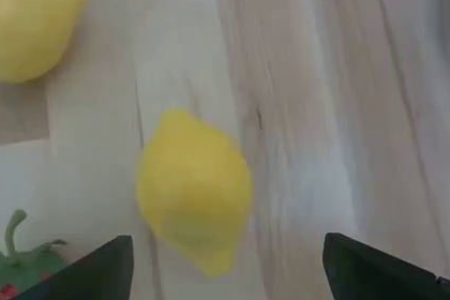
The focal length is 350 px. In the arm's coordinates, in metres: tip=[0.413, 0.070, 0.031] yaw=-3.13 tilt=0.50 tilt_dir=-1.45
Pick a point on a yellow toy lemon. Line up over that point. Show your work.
Yellow toy lemon: at (193, 194)
Going straight down, the gripper lands at: (227, 245)
Offset right in the image ≈ -0.012 m
Offset up in the image ≈ 0.018 m
Image right, in the arm's axes = (cos(yaw), sin(yaw)) = (cos(-3.13), sin(-3.13)) = (-1.000, -0.012)
Image up, in the arm's axes = (-sin(yaw), cos(yaw)) = (0.012, -1.000)
Move = offset right · image right + offset up · image up = -0.012 · (-1.000, -0.012) + 0.018 · (0.012, -1.000) = (0.012, -0.018) m
Target = tip + move = (0.413, 0.070) + (0.012, -0.018) = (0.425, 0.052) m
Length of the move = √(0.012² + (-0.018)²) = 0.022 m
Lined up already (within 0.02 m)? 0.022 ≥ 0.02, so no
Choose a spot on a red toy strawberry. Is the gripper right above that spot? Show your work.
Red toy strawberry: at (17, 270)
Going straight down, the gripper lands at: (227, 245)
Offset right in the image ≈ -0.092 m
Offset up in the image ≈ -0.012 m
Image right, in the arm's axes = (cos(yaw), sin(yaw)) = (cos(-3.13), sin(-3.13)) = (-1.000, -0.012)
Image up, in the arm's axes = (-sin(yaw), cos(yaw)) = (0.012, -1.000)
Move = offset right · image right + offset up · image up = -0.092 · (-1.000, -0.012) + (-0.012) · (0.012, -1.000) = (0.092, 0.013) m
Target = tip + move = (0.413, 0.070) + (0.092, 0.013) = (0.505, 0.083) m
Length of the move = √(0.092² + 0.013²) = 0.093 m
Lined up (within 0.02 m)? 0.093 ≥ 0.02, so no
